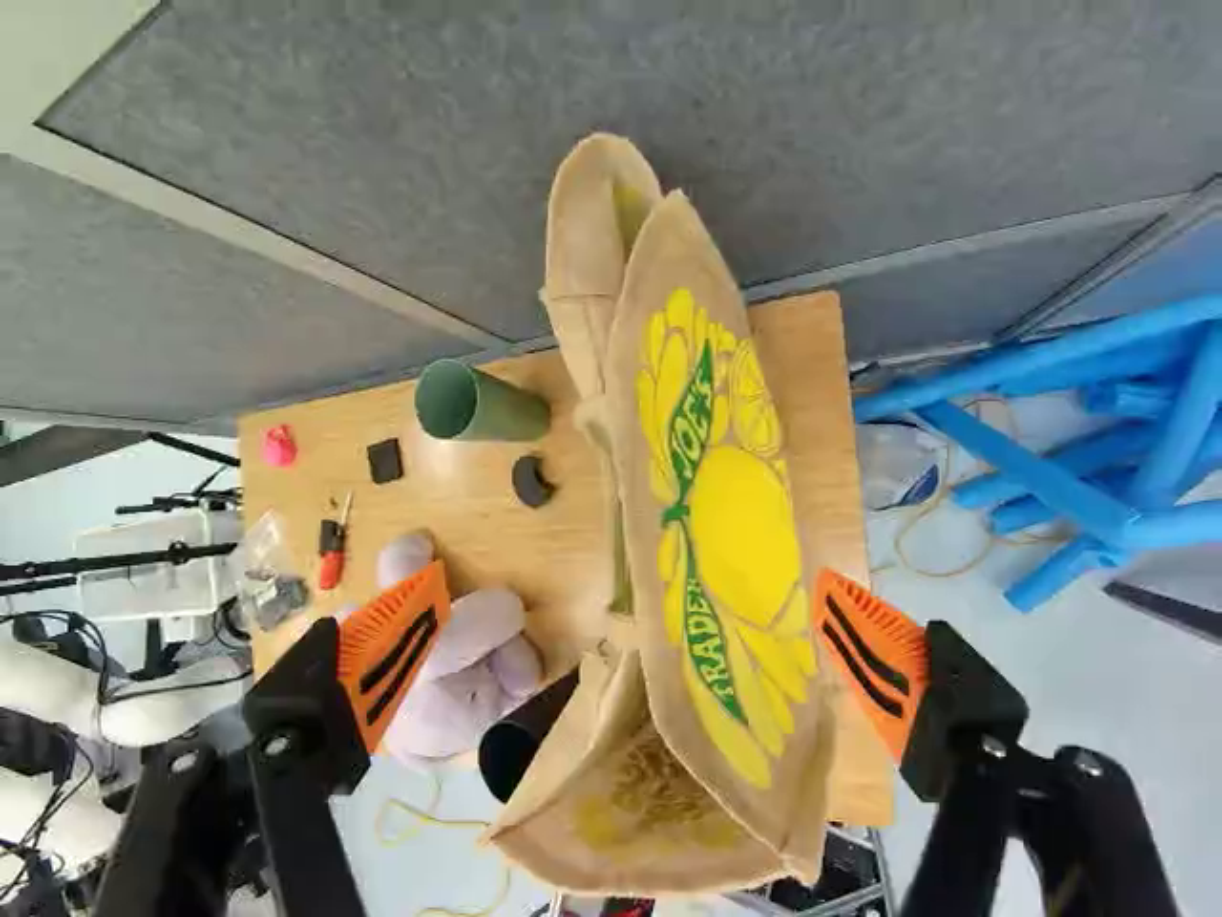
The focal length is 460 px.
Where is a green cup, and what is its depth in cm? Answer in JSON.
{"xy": [510, 409], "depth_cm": 55.5}
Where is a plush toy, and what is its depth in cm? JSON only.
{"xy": [482, 669], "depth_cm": 56.5}
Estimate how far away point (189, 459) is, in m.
2.032
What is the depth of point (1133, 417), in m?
0.922
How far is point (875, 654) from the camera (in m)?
0.135
